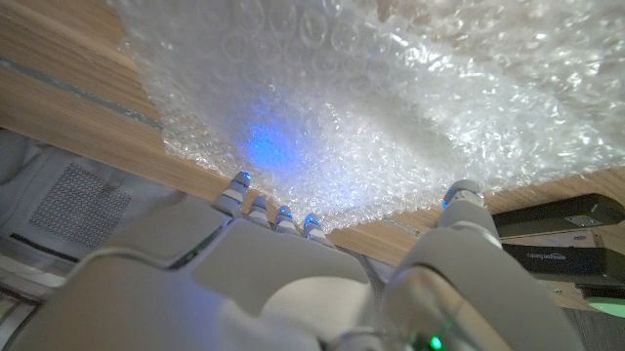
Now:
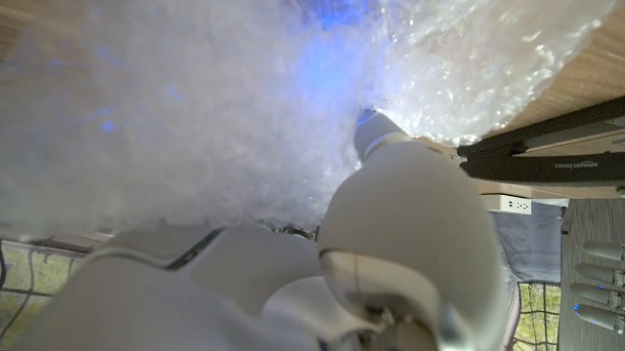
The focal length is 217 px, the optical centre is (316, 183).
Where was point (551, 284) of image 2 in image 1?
out of view
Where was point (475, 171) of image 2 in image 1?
hidden
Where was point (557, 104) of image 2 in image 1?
[522, 196]
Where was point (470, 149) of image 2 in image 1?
hidden
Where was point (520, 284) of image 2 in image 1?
out of view
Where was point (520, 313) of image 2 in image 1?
out of view
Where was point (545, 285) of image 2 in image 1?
out of view
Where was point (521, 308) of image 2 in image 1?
out of view
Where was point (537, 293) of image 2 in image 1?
out of view
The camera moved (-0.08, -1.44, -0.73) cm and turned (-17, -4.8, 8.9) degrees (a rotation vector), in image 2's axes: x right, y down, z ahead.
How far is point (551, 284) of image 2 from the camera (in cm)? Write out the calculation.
In image 1: out of view, so can't triangulate
Depth ≈ 70.8 cm
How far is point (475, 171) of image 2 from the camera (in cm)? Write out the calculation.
In image 1: hidden, so can't triangulate
Depth ≈ 26.6 cm
